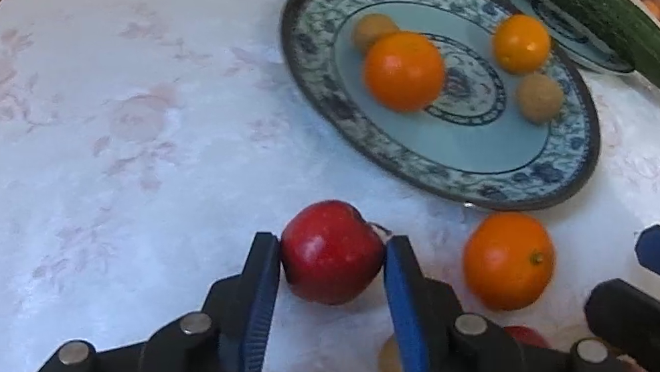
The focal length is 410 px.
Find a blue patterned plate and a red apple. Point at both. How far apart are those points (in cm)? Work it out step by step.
Blue patterned plate: pixel (469, 150), depth ≈ 17.6 cm
Red apple: pixel (331, 253), depth ≈ 10.8 cm
Offset in the image plane ≈ 6.8 cm
Depth offset = 17.6 - 10.8 = 6.8 cm
Distance = sqrt(offset in the image plane^2 + depth offset^2) = sqrt(6.8^2 + 6.8^2) = 9.6 cm
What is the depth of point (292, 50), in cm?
17.4
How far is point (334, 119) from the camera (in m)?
0.158
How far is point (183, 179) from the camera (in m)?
0.144
